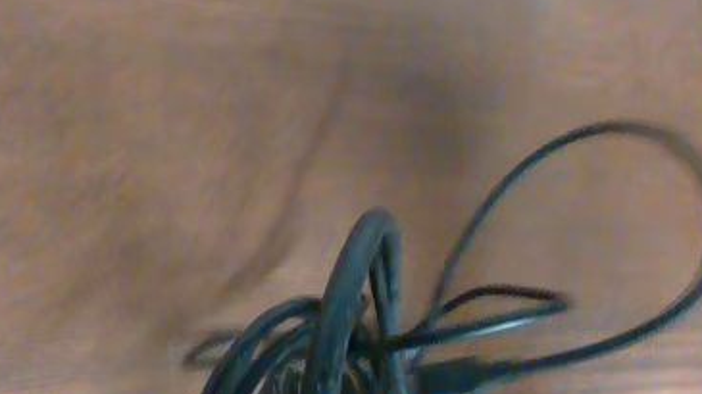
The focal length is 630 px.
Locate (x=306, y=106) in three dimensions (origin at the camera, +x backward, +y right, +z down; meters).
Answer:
(-0.274, -0.020, -0.040)

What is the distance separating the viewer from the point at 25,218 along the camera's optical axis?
8.56 inches

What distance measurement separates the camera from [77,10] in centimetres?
24.0

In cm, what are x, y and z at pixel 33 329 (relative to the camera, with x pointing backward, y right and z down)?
(-21.2, -11.0, 4.6)

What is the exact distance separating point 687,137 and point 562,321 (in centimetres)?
15.4

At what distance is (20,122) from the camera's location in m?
0.223

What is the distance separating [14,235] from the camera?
0.705 ft

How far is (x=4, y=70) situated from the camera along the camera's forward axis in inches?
8.82

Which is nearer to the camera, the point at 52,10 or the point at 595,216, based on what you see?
the point at 52,10

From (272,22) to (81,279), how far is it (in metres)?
0.136

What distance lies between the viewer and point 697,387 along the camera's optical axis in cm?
34.0

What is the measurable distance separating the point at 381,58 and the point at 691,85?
0.216 m

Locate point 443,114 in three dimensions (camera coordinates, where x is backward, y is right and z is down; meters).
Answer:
(-0.306, 0.044, -0.040)

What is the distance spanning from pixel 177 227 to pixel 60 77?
73 millimetres

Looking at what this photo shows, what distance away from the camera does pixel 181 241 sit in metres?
0.240

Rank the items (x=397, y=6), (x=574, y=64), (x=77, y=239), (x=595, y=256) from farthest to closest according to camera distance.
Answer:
(x=574, y=64)
(x=595, y=256)
(x=397, y=6)
(x=77, y=239)

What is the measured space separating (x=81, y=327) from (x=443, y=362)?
0.151 m

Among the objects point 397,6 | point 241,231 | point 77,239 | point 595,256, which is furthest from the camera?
point 595,256

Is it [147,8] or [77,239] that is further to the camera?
[147,8]

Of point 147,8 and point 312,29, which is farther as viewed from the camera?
point 312,29

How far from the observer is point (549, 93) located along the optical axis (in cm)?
33.8

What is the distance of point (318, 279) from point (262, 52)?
0.332 ft

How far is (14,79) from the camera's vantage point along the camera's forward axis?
0.225 m
